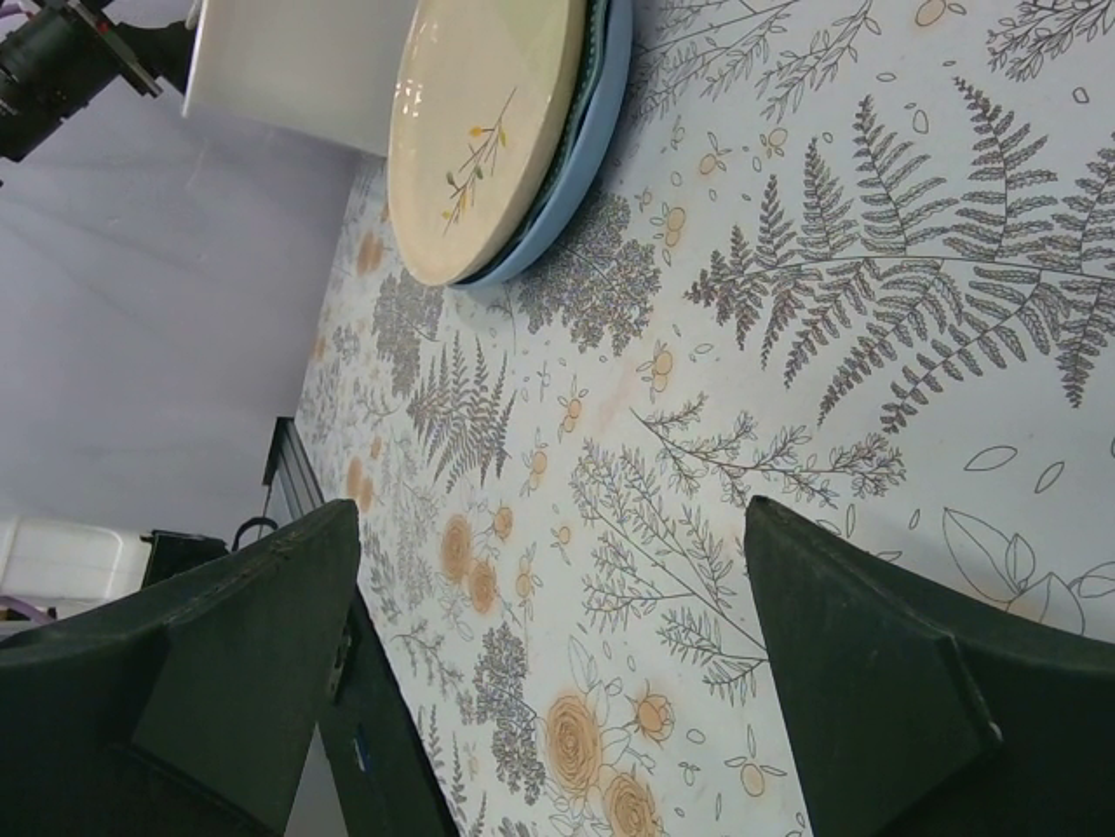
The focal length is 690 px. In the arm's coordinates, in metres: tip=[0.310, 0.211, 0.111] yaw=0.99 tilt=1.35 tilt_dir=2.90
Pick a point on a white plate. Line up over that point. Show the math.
White plate: pixel (490, 68)
Spot straight below the gripper: (827, 546)
Offset right in the image: about -0.127 m
Offset up in the image: about 0.252 m
Image right, in the arm's axes = (cos(yaw), sin(yaw)) = (cos(0.99), sin(0.99)) = (0.549, 0.836)
Image up, in the arm's axes = (-sin(yaw), cos(yaw)) = (-0.836, 0.549)
Move = offset right * image right + offset up * image up = -0.127 * (0.549, 0.836) + 0.252 * (-0.836, 0.549) = (-0.280, 0.032) m
Target = tip + move = (0.310, 0.211) + (-0.280, 0.032) = (0.030, 0.243) m
Distance to move = sqrt((-0.280)^2 + 0.032^2) = 0.282 m
Lined up before moving (within 0.02 m)? 0.282 >= 0.02, so no
